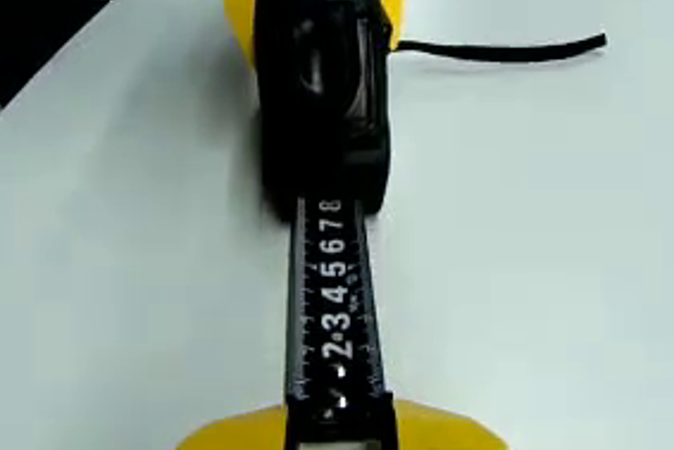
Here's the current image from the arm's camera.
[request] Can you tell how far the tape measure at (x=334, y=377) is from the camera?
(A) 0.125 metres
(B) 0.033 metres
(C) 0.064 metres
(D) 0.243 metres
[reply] (A) 0.125 metres
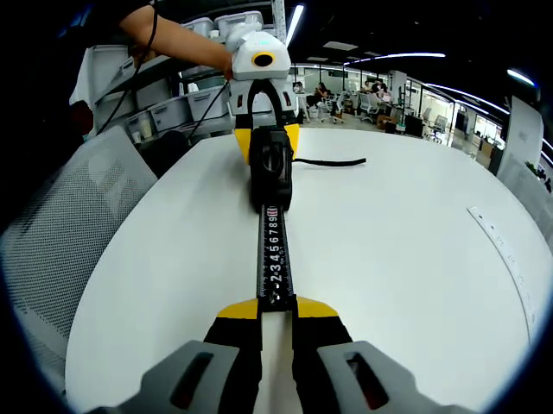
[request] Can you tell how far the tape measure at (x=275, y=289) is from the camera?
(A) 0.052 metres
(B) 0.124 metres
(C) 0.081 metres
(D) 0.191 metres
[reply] (B) 0.124 metres
